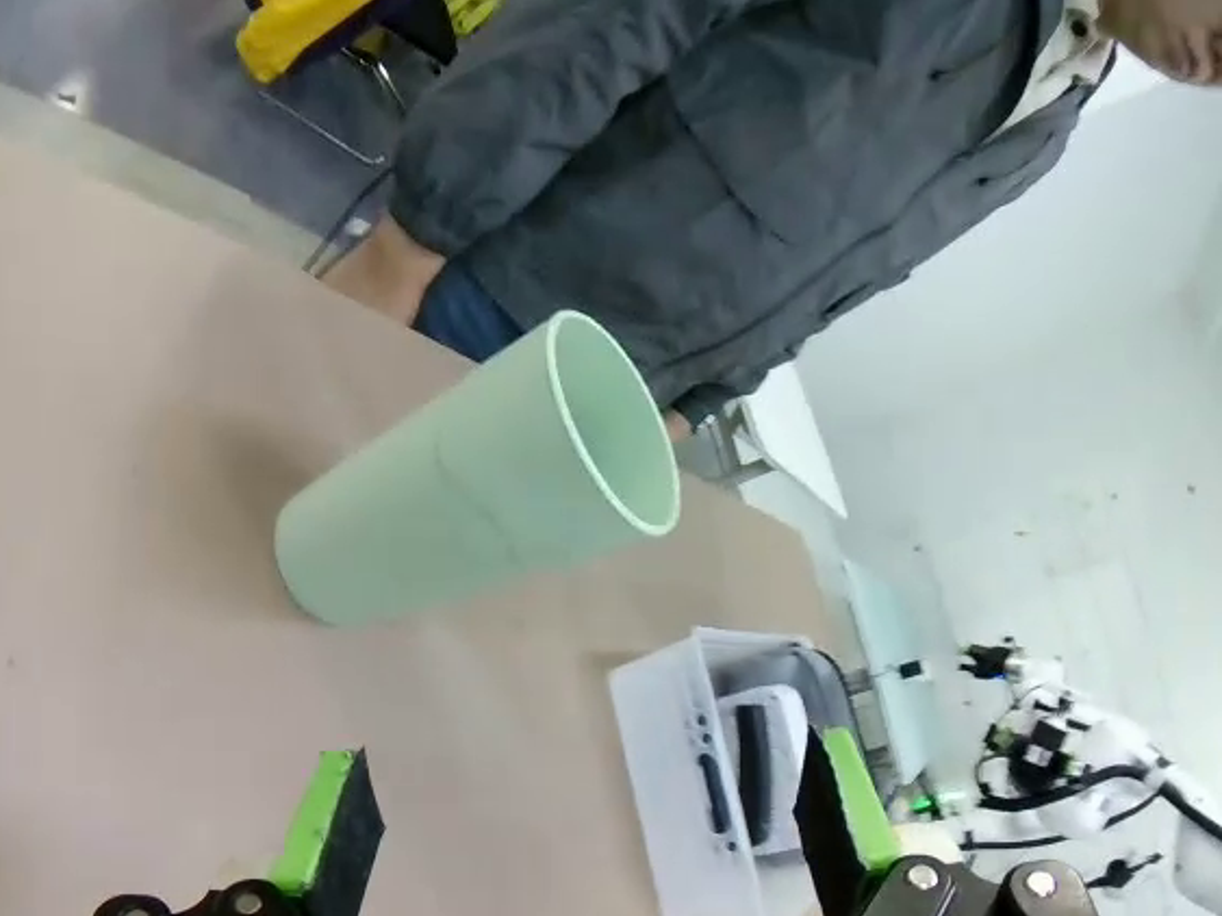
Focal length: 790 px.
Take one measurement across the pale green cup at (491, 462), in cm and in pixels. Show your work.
Physical size ≈ 17.1 cm
Edges: (277, 532), (657, 409)
Apparent size = √((657 − 277)² + (532 − 409)²) = 399 px
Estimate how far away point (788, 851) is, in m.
0.62
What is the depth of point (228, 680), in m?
0.29
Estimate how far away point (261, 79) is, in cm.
162.7
